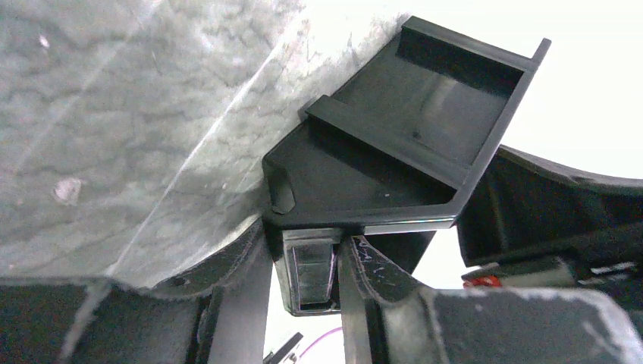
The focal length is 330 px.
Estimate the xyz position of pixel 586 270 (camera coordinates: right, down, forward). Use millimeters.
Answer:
(102, 33, 125)

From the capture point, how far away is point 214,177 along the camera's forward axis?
0.390ft

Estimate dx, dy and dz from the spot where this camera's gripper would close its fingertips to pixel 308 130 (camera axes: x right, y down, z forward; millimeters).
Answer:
(0, -42, 4)

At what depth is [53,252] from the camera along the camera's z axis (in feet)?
0.26

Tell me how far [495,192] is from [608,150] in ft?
1.44

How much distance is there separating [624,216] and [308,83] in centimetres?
12.7

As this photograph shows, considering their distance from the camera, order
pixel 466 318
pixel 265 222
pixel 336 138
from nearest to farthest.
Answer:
1. pixel 466 318
2. pixel 265 222
3. pixel 336 138

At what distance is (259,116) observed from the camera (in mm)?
123

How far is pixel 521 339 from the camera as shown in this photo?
0.101 ft

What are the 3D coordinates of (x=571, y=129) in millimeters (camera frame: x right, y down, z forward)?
(369, -80, 476)

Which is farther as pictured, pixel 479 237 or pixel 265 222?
pixel 479 237

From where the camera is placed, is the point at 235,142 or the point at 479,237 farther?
the point at 479,237

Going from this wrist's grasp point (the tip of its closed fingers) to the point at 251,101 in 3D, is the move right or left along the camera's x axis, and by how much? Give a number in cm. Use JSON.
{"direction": "left", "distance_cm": 1.8}

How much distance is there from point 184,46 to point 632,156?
0.59 meters

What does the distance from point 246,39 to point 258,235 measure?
67mm

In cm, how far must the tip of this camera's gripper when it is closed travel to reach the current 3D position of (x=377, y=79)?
8.5

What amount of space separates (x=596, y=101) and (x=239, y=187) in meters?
0.55

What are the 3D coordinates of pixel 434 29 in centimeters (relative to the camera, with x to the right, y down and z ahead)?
(6.6, -9.0, 18.8)

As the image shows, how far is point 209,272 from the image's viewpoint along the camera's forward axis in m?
0.08

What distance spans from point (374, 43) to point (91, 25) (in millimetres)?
145

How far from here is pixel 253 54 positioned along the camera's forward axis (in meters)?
0.10

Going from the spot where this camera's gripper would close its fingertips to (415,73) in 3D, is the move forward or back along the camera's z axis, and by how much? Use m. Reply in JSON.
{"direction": "forward", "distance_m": 0.025}

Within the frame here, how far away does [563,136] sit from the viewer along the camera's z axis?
481 millimetres

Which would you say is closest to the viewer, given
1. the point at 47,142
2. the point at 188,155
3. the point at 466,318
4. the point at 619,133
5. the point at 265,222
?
the point at 466,318

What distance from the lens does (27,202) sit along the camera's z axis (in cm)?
6.8

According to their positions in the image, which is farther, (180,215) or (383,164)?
(383,164)

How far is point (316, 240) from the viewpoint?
123 millimetres
